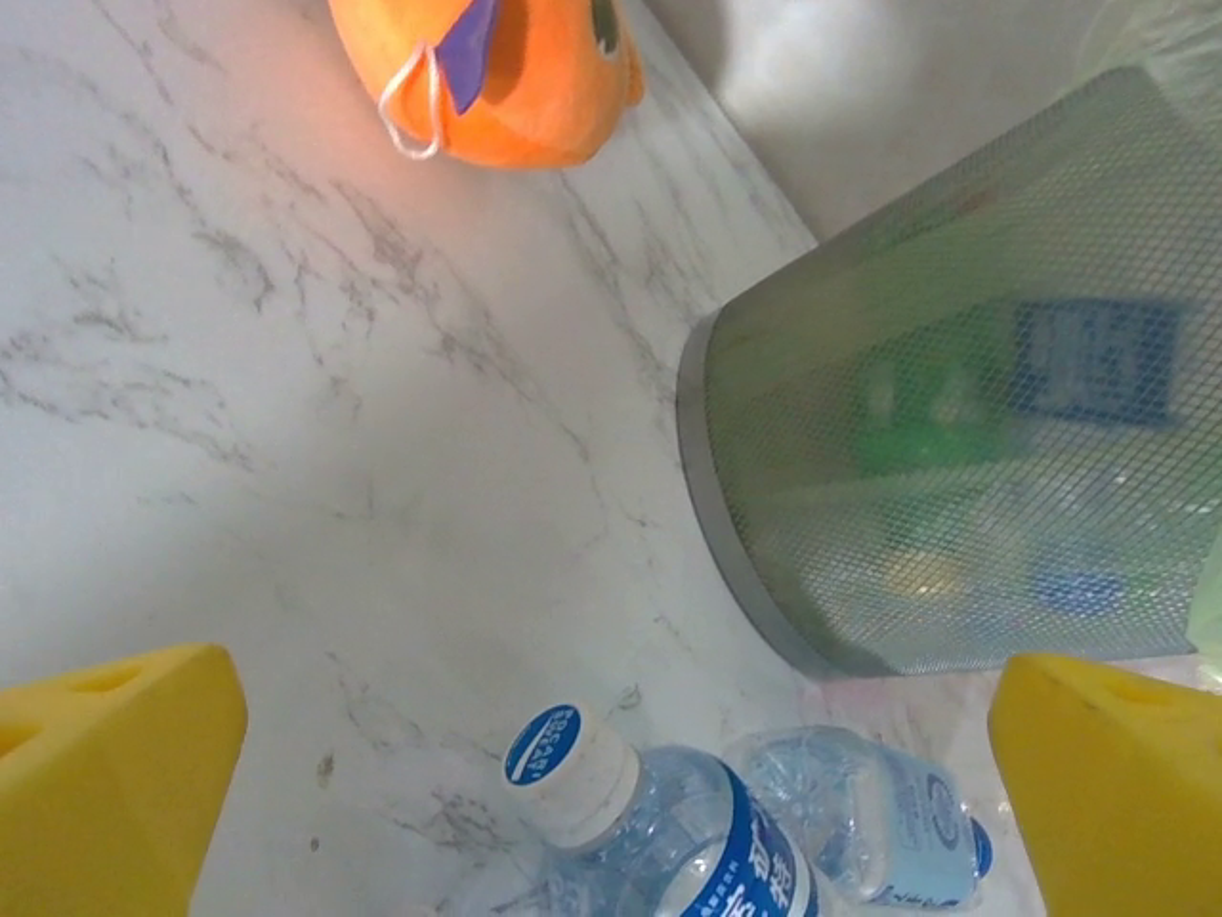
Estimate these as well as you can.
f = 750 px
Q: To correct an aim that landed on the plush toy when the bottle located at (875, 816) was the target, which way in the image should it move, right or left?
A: right
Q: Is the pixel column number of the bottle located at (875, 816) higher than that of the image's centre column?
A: yes
